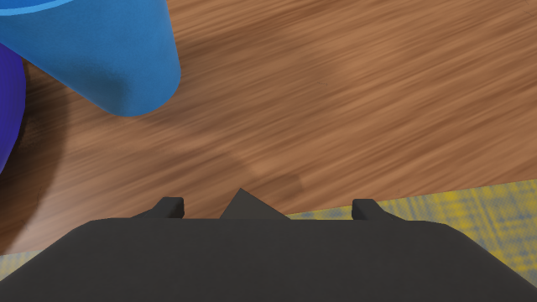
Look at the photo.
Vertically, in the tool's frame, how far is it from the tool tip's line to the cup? up: 6.4 centimeters
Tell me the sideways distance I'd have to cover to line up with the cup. left: 7.1 centimeters
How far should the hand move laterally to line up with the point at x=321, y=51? right: 3.7 centimeters
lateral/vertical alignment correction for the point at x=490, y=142 right: 13.2 centimeters, then up: 1.7 centimeters
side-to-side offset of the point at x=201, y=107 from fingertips left: 4.2 centimeters
